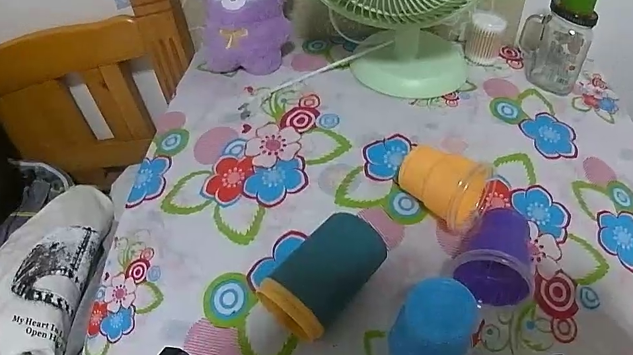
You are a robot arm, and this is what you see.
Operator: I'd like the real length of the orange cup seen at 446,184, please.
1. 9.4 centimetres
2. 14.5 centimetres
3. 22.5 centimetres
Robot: 1.
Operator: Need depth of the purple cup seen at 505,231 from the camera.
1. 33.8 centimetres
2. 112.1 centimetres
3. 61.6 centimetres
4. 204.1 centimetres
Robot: 1.
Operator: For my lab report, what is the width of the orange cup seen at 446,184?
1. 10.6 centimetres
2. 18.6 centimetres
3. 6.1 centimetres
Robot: 3.
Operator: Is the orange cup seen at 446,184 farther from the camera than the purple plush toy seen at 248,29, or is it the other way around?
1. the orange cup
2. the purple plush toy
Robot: 2.
